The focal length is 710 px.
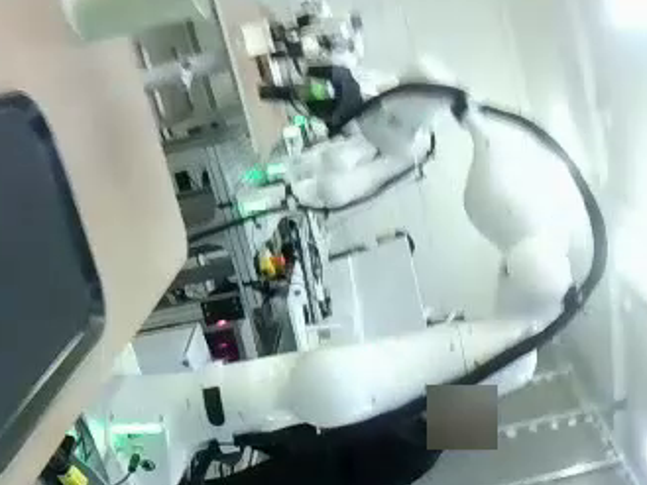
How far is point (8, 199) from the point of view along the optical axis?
0.580 m

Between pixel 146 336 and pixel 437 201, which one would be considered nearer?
pixel 146 336

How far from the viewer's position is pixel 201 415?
3.257ft

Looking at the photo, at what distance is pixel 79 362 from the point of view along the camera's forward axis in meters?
0.634

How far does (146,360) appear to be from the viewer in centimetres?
230.5

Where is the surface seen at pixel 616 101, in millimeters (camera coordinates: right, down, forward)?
(1602, -772, 3622)

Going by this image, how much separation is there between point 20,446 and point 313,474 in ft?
8.019

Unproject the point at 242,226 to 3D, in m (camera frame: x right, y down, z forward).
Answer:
(-0.270, -0.054, 2.400)

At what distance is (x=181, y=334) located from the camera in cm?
238.8

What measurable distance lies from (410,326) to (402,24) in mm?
2981

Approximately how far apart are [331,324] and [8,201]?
2150 millimetres

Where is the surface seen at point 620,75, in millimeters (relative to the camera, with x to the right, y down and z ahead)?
(1578, -881, 3487)

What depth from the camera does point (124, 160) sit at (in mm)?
915

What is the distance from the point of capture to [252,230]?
2.467 m

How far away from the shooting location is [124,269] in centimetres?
83.0

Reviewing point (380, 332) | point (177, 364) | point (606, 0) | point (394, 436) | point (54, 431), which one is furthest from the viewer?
point (606, 0)

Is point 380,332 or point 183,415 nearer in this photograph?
point 183,415

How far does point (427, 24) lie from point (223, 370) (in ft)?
14.297

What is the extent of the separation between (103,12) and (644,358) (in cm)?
366.7

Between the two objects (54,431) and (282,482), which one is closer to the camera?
(54,431)

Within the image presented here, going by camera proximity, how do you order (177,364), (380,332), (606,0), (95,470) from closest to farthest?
(95,470)
(177,364)
(380,332)
(606,0)

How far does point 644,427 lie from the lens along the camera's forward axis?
12.272 feet

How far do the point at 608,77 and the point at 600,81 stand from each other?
9.7cm
